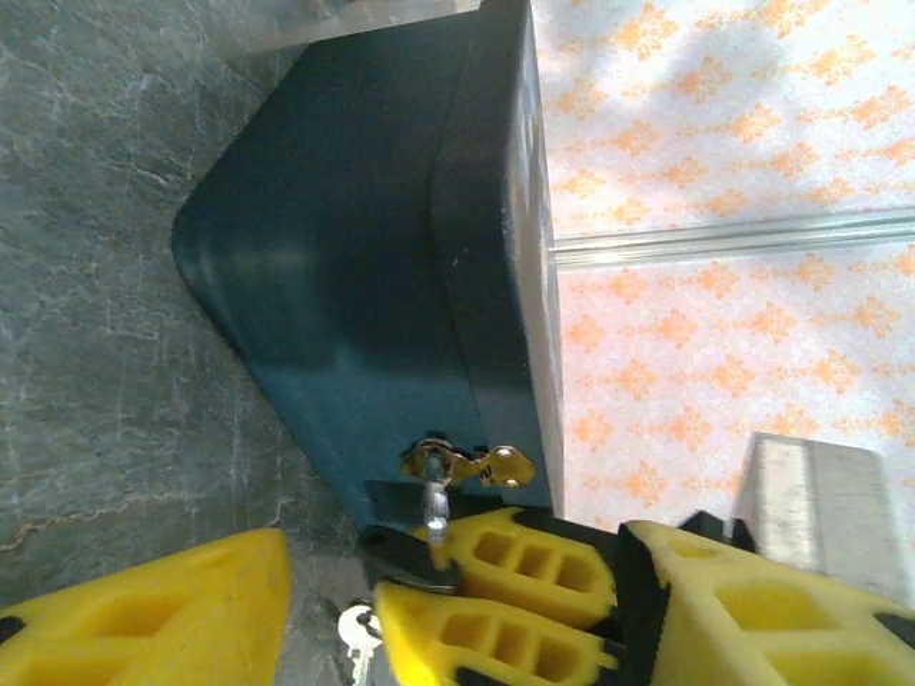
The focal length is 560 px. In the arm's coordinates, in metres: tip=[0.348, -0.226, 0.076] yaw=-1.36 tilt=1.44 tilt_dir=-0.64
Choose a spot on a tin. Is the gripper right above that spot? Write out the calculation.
Tin: pixel (358, 257)
Going straight down, the gripper lands at: (128, 547)
Gap right in the image ≈ -0.004 m
Gap up in the image ≈ 0.053 m
Image right, in the arm's axes = (cos(yaw), sin(yaw)) = (cos(-1.36), sin(-1.36)) = (0.209, -0.978)
Image up, in the arm's axes = (-sin(yaw), cos(yaw)) = (0.978, 0.209)
Move = gap right * image right + gap up * image up = -0.004 * (0.209, -0.978) + 0.053 * (0.978, 0.209) = (0.051, 0.015) m
Target = tip + move = (0.348, -0.226) + (0.051, 0.015) = (0.399, -0.211) m
Length of the move = sqrt(0.051^2 + 0.015^2) = 0.053 m
Lined up (within 0.02 m)? 0.053 >= 0.02, so no
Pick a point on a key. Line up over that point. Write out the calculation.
Key: pixel (355, 639)
Going straight down, the gripper lands at: (128, 547)
Gap right in the image ≈ 0.103 m
Gap up in the image ≈ -0.038 m
Image right, in the arm's axes = (cos(yaw), sin(yaw)) = (cos(-1.36), sin(-1.36)) = (0.209, -0.978)
Image up, in the arm's axes = (-sin(yaw), cos(yaw)) = (0.978, 0.209)
Move = gap right * image right + gap up * image up = 0.103 * (0.209, -0.978) + (-0.038) * (0.978, 0.209) = (-0.016, -0.109) m
Target = tip + move = (0.348, -0.226) + (-0.016, -0.109) = (0.332, -0.335) m
Length of the move = sqrt((-0.016)^2 + (-0.109)^2) = 0.110 m
Lined up before the move (within 0.02 m)? 0.110 >= 0.02, so no
